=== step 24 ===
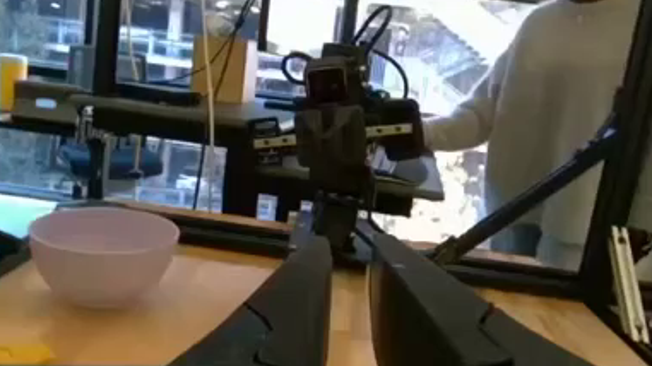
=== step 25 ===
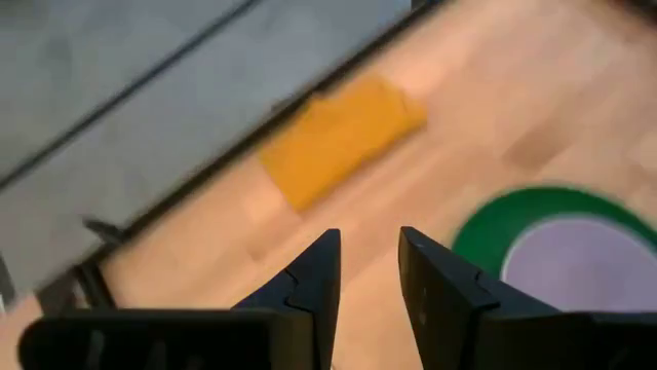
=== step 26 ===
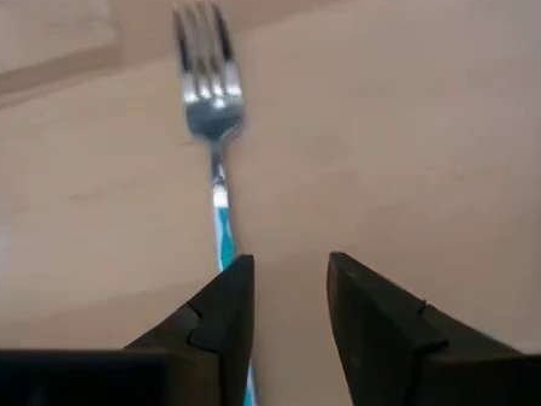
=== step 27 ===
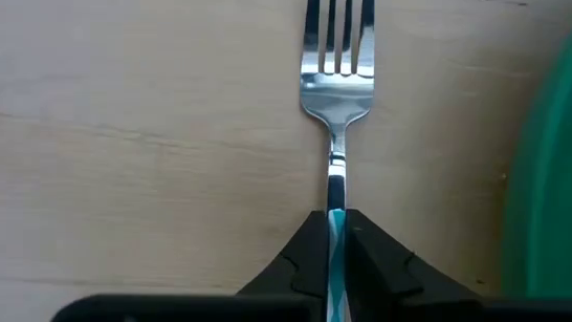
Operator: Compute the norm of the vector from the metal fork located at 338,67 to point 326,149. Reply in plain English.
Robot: I'd say 0.03 m.
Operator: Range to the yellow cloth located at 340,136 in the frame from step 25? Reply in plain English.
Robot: 0.48 m, roughly.
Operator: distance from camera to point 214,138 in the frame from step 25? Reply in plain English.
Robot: About 1.54 m from the camera.
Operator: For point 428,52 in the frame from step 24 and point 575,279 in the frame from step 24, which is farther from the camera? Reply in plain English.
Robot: Point 428,52 in the frame from step 24 is deeper.
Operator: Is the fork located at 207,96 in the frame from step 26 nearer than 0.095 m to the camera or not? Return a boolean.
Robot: False
